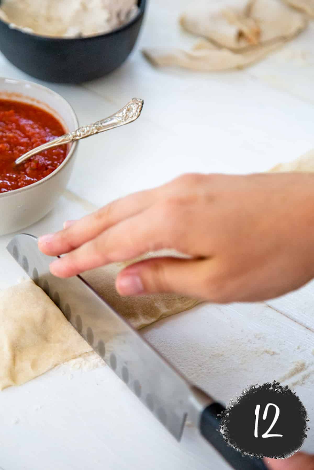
**Question:** In terms of depth, which comes first from the camera: the surface at [56, 377] or the ornate silver spoon at [91, 129]?
**Answer:** The surface at [56, 377].

**Question:** What depth does the camera see the cut dough piece at [135, 304] at? (in centimetres) Roughly is fine. Spell it out.
**Answer:** Fifty-two centimetres.

**Question:** Checking: how far is the surface at [21, 163] from my camera right now? (in centimetres) Roughly is fine. Spell it out.
**Answer:** Fifty-six centimetres.

